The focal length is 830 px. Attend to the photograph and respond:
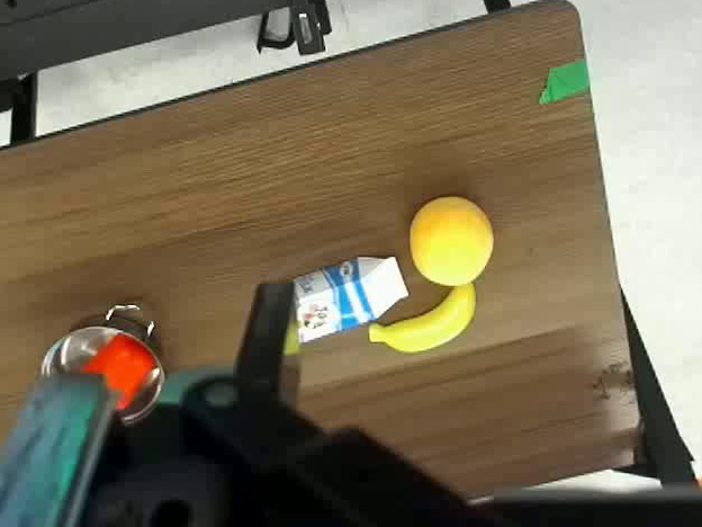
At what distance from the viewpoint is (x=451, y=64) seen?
616 mm

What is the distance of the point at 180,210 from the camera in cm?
66.9

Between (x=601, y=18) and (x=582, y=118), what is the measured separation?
80.1 cm

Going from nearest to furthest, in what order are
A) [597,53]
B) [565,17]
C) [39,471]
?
[39,471], [565,17], [597,53]

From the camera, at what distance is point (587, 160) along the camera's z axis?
25.67 inches

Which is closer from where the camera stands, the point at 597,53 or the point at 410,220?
the point at 410,220

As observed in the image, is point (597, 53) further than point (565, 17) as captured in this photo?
Yes

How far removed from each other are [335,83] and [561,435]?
1.296ft

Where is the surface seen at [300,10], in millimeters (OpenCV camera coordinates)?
(-34, -173, 558)

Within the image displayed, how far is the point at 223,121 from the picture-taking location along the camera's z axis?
63.5 cm

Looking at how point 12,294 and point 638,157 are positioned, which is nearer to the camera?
point 12,294

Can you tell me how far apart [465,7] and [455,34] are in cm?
77.4

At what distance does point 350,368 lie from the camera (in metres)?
0.74

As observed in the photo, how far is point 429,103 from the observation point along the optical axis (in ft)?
2.07

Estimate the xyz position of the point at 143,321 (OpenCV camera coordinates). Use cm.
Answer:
(-17.7, 4.9, 71.5)

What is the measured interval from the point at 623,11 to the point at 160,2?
0.99 m

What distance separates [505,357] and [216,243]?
0.27 metres

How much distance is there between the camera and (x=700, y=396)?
1.68 metres

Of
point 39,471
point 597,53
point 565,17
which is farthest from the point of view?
point 597,53

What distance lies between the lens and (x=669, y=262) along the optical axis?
5.050 feet

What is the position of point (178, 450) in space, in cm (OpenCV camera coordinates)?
(-2.3, 2.5, 11.5)

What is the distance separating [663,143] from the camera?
143.5 cm

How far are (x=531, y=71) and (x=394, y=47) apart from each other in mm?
107
